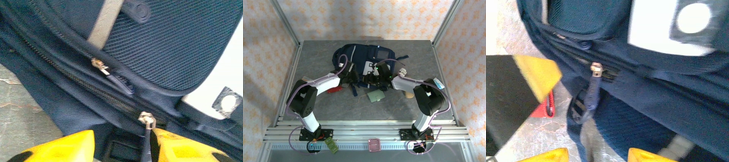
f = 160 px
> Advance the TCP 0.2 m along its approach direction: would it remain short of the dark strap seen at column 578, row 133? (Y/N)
N
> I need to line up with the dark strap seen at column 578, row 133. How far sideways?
0.023 m to the left
